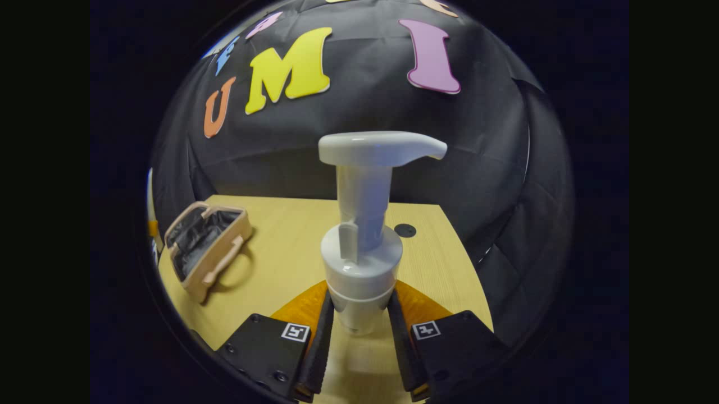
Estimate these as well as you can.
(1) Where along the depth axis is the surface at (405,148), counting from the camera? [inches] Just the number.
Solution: 2.4
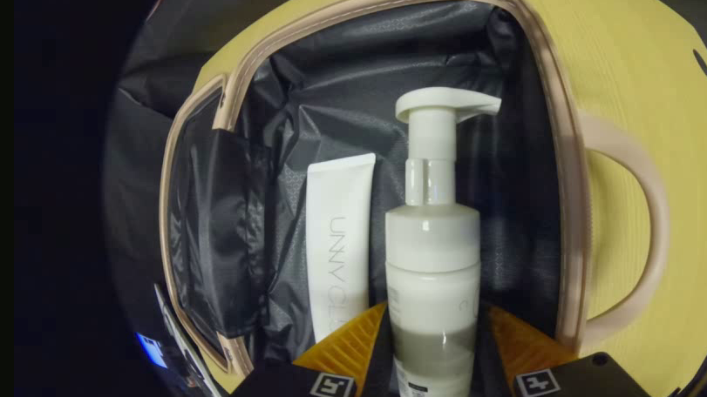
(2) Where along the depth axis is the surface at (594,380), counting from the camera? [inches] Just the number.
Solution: 1.7
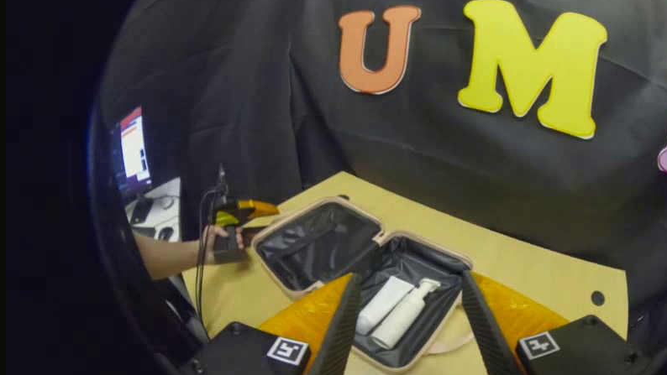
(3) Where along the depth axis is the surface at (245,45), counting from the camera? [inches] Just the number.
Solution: 34.1
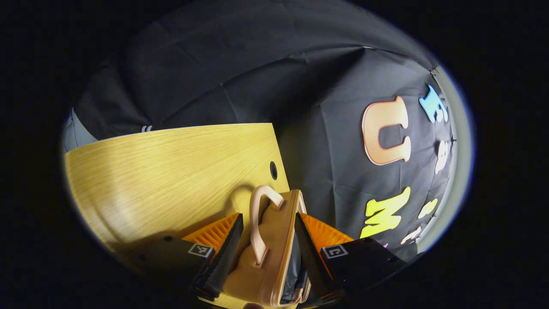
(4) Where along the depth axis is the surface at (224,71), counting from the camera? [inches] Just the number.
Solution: 11.5
